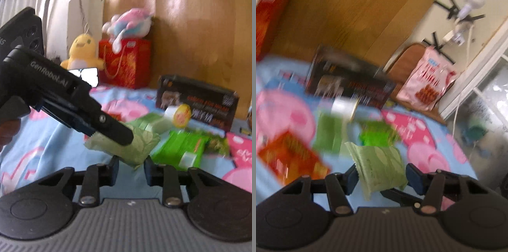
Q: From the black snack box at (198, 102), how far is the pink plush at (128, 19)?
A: Roughly 15.0 inches
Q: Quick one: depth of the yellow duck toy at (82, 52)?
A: Roughly 19.8 inches
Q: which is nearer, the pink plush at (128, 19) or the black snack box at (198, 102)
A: The black snack box
